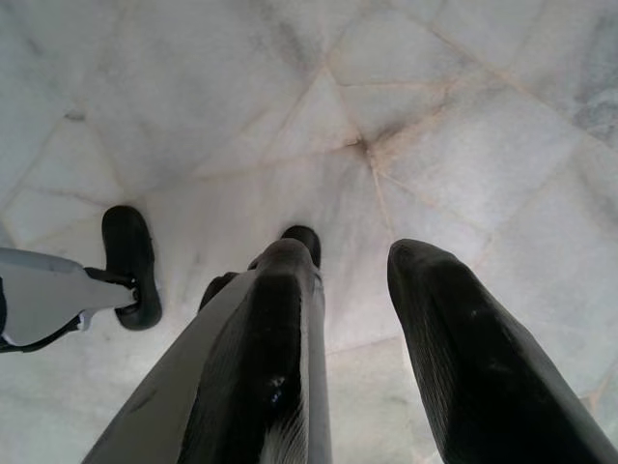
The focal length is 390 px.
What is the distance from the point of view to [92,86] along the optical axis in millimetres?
621

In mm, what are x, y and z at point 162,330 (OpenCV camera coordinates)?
(-244, 172, 654)

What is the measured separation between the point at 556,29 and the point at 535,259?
374mm

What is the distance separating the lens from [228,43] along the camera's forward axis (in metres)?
0.616

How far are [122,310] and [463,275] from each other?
652 millimetres

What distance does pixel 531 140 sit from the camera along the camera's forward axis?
2.066 feet

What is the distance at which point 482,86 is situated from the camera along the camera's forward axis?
0.624m

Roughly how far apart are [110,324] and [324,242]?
0.386 metres

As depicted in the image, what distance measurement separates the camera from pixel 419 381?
0.280ft

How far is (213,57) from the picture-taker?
0.617m

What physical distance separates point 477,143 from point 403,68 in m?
0.172

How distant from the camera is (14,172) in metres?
0.629

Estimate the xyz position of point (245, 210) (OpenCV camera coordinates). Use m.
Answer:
(-0.100, -0.029, 0.631)

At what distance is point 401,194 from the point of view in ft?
2.059

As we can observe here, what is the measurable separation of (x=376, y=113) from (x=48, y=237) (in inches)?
22.56

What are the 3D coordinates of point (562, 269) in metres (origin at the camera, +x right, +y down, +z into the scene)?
(0.425, 0.068, 0.640)

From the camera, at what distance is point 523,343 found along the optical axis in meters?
0.061

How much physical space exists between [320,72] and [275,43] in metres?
0.083
